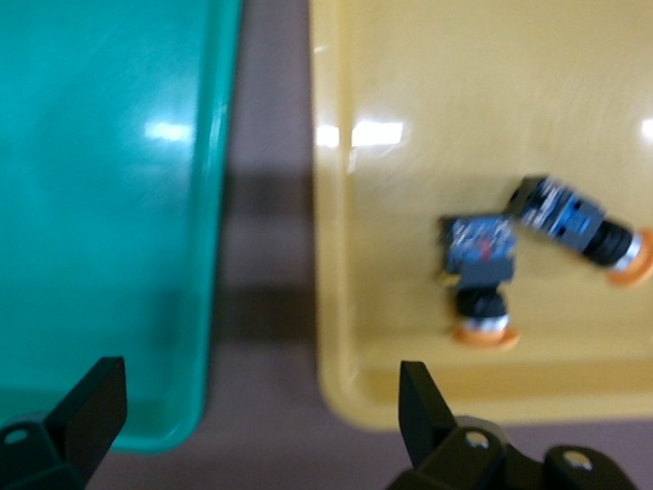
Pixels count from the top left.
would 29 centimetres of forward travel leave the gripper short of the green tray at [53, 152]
No

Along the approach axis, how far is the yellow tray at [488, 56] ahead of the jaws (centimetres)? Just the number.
13.2

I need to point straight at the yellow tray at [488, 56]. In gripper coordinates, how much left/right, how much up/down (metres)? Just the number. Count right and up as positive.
[0.127, 0.134]

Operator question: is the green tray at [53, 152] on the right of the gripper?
No

